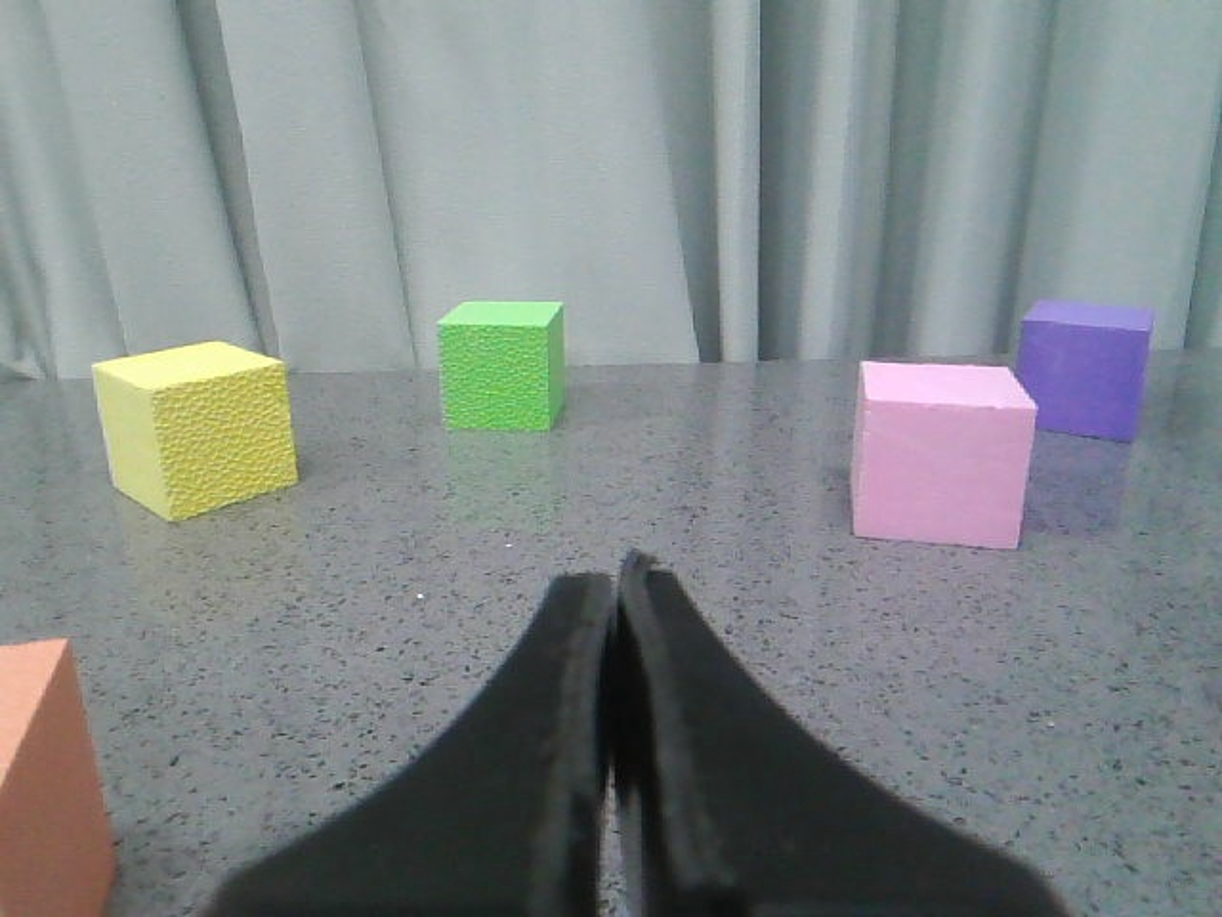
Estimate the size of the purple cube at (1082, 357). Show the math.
Physical size: about 7.1 cm
Edges: (1072, 431), (1090, 305)
Apparent size = sqrt((1090 - 1072)^2 + (431 - 305)^2) = 127 px
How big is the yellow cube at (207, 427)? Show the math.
Physical size: about 8.4 cm
Edges: (105, 446), (289, 412)
Apparent size = sqrt((289 - 105)^2 + (446 - 412)^2) = 187 px
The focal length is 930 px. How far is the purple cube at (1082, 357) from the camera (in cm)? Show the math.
Distance from the camera = focal length * physical size / apparent size = 930 * 7.1 / 127 = 52.0 cm
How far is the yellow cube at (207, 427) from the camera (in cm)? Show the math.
Distance from the camera = focal length * physical size / apparent size = 930 * 8.4 / 187 = 41.8 cm
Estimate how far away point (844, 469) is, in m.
0.458
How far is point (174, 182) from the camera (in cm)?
59.0
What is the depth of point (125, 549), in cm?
38.2
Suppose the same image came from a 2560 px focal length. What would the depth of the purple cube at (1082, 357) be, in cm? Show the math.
Distance from the camera = focal length * physical size / apparent size = 2560 * 7.1 / 127 = 143.1 cm
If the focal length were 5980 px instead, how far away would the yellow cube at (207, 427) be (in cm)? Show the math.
Distance from the camera = focal length * physical size / apparent size = 5980 * 8.4 / 187 = 268.6 cm
